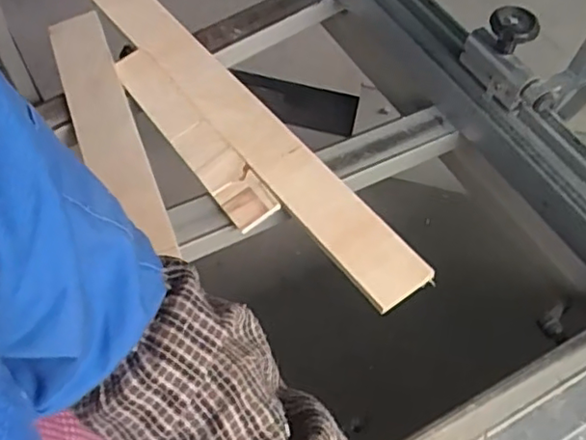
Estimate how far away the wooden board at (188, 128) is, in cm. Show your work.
Edges: (121, 50), (263, 220)
True size ≈ 27.6 cm
Apparent size = √((263 − 121)² + (220 − 50)²) = 222 px
Focal length ≈ 620 px
Depth = focal length × true size / apparent size = 620 × 27.6 / 222 = 77.1 cm
